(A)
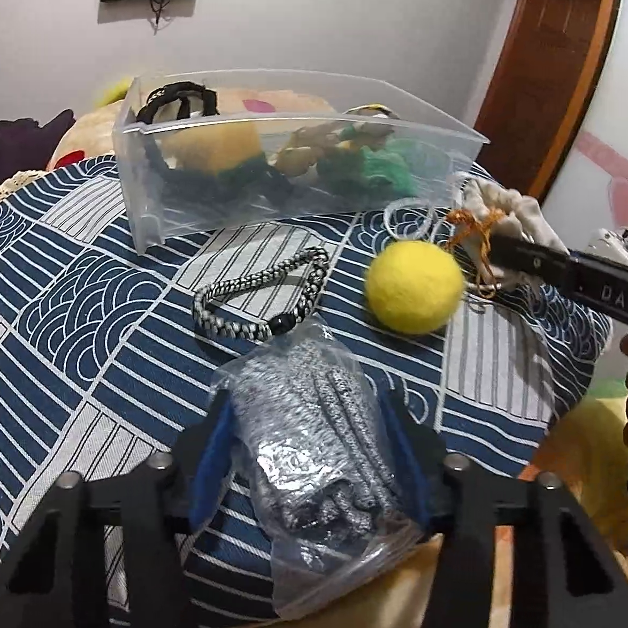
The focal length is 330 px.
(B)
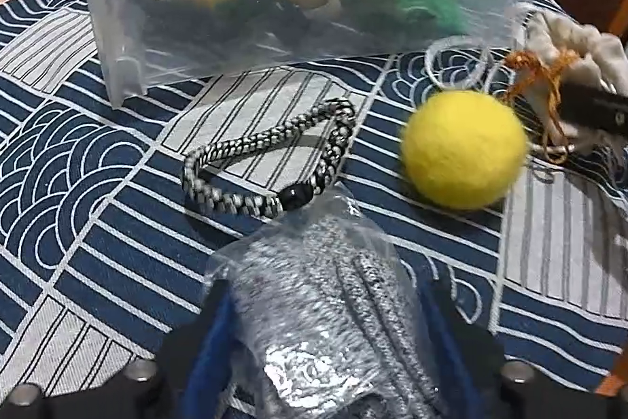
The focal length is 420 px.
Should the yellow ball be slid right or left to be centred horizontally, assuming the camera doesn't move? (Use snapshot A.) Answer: Left.
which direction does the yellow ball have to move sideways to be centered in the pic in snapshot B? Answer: Left.
